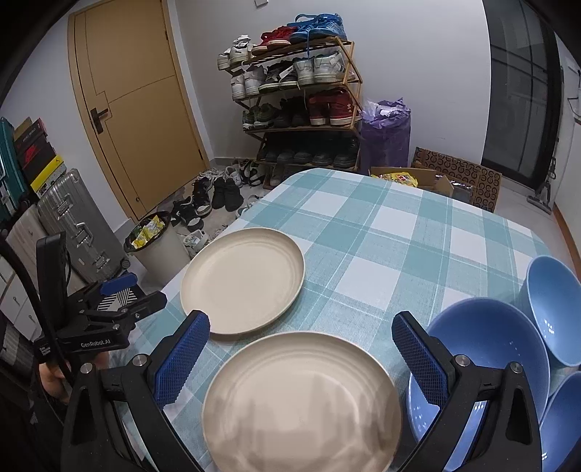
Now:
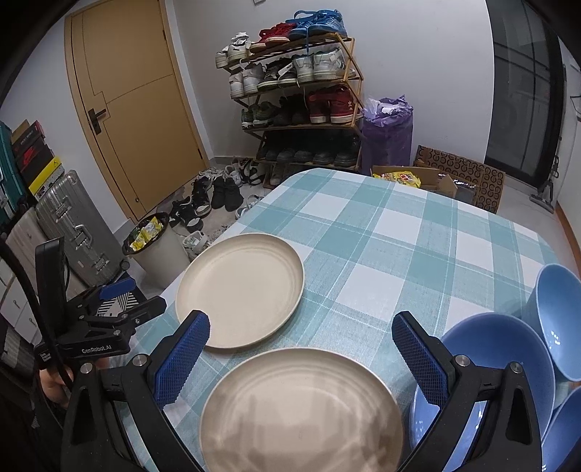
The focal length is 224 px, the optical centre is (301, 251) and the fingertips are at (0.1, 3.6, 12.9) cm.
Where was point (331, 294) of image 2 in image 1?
[330, 284]
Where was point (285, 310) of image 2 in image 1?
[286, 299]
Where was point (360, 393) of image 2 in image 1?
[359, 376]
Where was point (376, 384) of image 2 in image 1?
[374, 368]
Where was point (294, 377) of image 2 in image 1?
[295, 361]
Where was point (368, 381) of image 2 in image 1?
[367, 365]
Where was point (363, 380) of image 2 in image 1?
[362, 364]
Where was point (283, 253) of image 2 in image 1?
[284, 246]
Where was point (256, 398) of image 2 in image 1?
[258, 382]
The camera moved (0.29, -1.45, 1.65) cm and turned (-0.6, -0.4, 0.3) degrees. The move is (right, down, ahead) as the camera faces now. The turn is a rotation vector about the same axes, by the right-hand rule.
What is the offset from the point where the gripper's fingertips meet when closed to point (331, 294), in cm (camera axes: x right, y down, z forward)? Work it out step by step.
In image 1: (330, 284)
Lens distortion: small
Corrected for the turn = (330, 284) rotated by (0.6, 0.4, -0.3) degrees = (332, 281)
Parallax in y = 281 − 294 = -13 px
Pixels from centre = 281 − 251 = 30 px
Depth = (focal length × move down − pixels from centre × move ahead) ÷ parallax = (224 × (-1.45) − 30 × 1.65) ÷ (-13) = (-324.8 − 49.5) ÷ (-13) = -374.3 ÷ (-13) = 28.8 cm
Right of the camera ≈ 4.0 cm
Down from the camera ≈ 5.6 cm
From the fingertips = (right, down, depth) − fingertips = (4.0, 5.6, 28.8) − (0.1, 3.6, 12.9) = (3.9, 2.0, 15.9) cm
Between the fingers? no
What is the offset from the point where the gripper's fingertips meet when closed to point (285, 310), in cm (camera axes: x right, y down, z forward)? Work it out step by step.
In image 1: (286, 299)
Lens distortion: too large to triangulate
Estimated depth ≈ 27.9 cm
Right of the camera ≈ -1.9 cm
Down from the camera ≈ 7.6 cm
From the fingertips = (right, down, depth) − fingertips = (-1.9, 7.6, 27.9) − (0.1, 3.6, 12.9) = (-2.0, 4.0, 15.0) cm
Between the fingers? no
